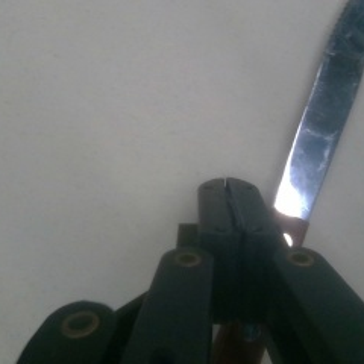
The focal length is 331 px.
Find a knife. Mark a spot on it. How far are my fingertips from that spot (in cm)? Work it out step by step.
Where the fingertips would meet: pixel (220, 201), depth ≈ 11.2 cm
Knife: pixel (328, 114), depth ≈ 12.3 cm
Ahead = object depth − fingertip depth = 12.3 − 11.2 = 1.1 cm
Right of the fingertips ≈ 4.1 cm
Down from the fingertips ≈ -3.2 cm
Distance = √(ahead² + right² + down²) = √(1.1² + 4.1² + (-3.2)²) = 5.3 cm
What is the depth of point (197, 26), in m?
0.130
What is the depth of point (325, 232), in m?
0.117
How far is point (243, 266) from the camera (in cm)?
7.9
